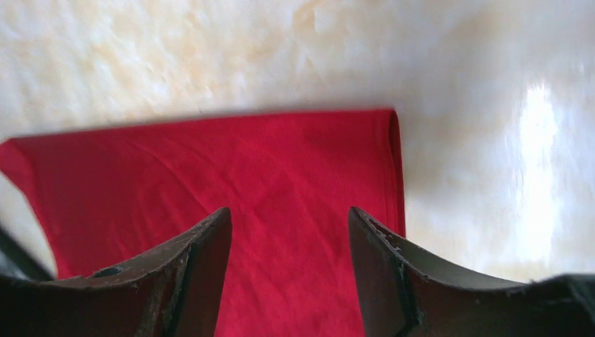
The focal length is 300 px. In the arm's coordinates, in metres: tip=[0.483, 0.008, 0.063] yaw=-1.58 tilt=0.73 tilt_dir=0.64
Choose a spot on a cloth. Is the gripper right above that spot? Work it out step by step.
Cloth: pixel (121, 185)
Where the gripper would land: (324, 185)
Gap right in the image ≈ -0.209 m
Gap up in the image ≈ -0.037 m
Image right, in the arm's axes = (cos(yaw), sin(yaw)) = (cos(-1.58), sin(-1.58)) = (-0.009, -1.000)
Image up, in the arm's axes = (-sin(yaw), cos(yaw)) = (1.000, -0.009)
Move = gap right * image right + gap up * image up = -0.209 * (-0.009, -1.000) + (-0.037) * (1.000, -0.009) = (-0.035, 0.209) m
Goal = tip + move = (0.483, 0.008) + (-0.035, 0.209) = (0.448, 0.217) m
Length of the move = sqrt((-0.035)^2 + 0.209^2) = 0.212 m
Lined up (within 0.02 m)? 0.212 >= 0.02, so no
